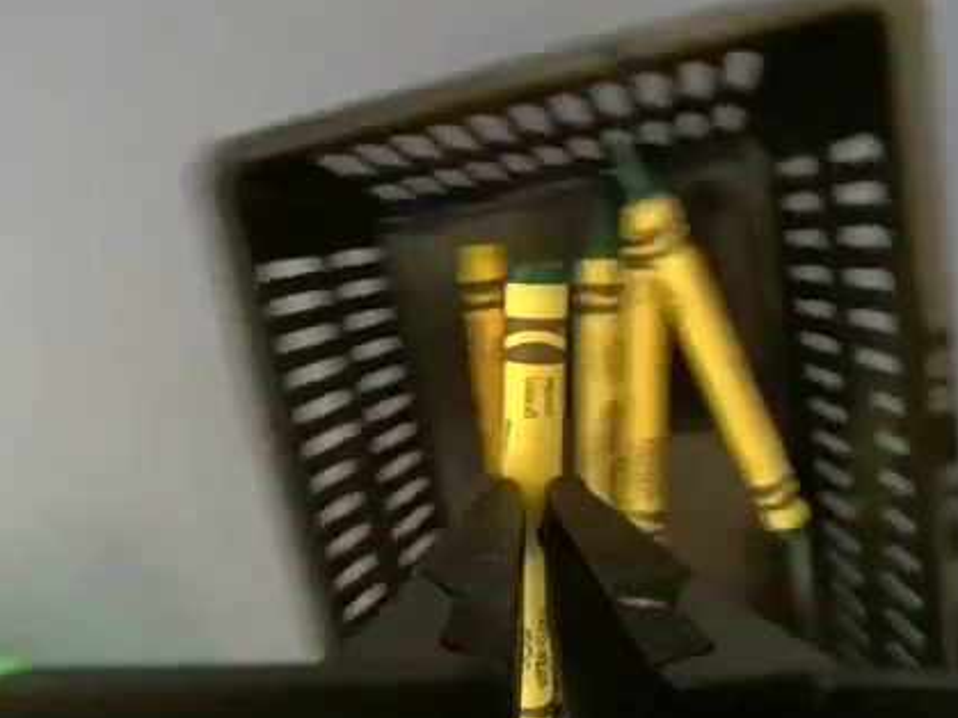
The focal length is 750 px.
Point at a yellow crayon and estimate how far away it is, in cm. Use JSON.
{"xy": [483, 257], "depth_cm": 16.3}
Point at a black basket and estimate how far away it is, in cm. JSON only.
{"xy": [762, 92], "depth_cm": 12.9}
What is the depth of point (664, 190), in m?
0.157
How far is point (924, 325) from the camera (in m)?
0.109
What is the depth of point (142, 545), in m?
0.218
